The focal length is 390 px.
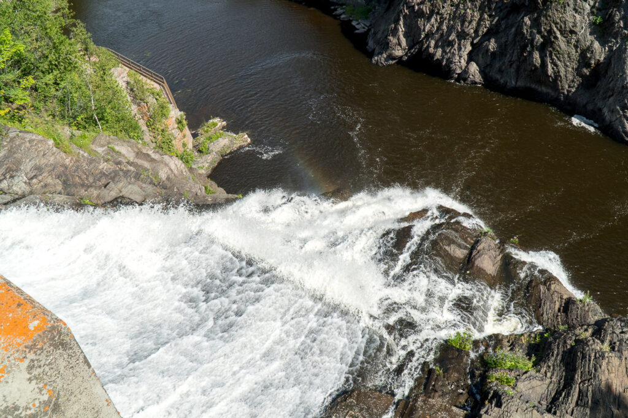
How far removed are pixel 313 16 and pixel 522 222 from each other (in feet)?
128

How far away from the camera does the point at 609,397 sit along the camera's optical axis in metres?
11.2

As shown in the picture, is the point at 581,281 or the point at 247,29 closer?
the point at 581,281

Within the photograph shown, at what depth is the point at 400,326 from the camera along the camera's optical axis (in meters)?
14.6

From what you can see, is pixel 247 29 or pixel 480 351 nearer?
pixel 480 351

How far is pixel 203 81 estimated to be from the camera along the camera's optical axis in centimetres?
3728

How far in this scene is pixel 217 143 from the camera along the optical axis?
94.8ft

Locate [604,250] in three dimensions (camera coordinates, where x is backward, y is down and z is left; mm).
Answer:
(-19750, 2100, -14732)

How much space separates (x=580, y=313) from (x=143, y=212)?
65.0 feet

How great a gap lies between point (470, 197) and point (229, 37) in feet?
113

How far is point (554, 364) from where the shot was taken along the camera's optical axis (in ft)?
41.9

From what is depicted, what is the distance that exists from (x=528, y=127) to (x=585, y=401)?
71.6ft

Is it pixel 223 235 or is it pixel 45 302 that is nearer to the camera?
pixel 45 302

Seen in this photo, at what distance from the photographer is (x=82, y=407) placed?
5672 mm

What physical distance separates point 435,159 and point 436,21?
53.1 feet

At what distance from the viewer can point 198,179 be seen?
2588 cm

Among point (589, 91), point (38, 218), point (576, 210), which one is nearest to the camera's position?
point (38, 218)

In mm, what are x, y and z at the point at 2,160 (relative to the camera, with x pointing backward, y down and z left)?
(-19500, -2442, 15590)

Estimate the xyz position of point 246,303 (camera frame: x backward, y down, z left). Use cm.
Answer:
(-1544, 373, 269)

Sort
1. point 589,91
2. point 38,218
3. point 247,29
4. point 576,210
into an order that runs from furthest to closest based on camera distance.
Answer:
point 247,29
point 589,91
point 576,210
point 38,218

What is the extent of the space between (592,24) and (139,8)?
51757 millimetres

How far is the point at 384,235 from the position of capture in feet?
61.5

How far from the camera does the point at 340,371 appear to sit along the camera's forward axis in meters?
13.2
